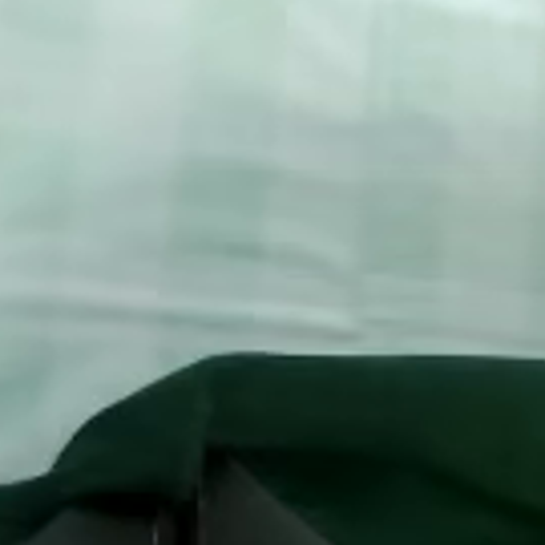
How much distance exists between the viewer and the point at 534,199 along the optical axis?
409mm

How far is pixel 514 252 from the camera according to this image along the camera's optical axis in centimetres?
40.1

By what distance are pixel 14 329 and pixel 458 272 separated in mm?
174

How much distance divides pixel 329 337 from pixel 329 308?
1.1 centimetres

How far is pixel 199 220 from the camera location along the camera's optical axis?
0.37m

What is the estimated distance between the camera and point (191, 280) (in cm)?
36.2

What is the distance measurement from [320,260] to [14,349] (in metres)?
0.12

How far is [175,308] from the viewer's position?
0.36m

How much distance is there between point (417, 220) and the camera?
15.43 inches

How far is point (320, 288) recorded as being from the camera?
1.231 feet

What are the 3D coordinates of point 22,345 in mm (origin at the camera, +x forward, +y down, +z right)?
(341, 26, -89)

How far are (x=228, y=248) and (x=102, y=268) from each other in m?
0.05

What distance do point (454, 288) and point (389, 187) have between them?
0.155 ft

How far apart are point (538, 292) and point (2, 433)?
0.22m

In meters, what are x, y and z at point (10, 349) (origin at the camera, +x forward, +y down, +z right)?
(0.340, 0.027, -0.093)

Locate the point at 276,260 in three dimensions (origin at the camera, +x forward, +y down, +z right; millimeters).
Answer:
(373, -5, 1)

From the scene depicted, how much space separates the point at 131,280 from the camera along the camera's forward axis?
0.36 meters

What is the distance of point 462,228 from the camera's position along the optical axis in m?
0.40
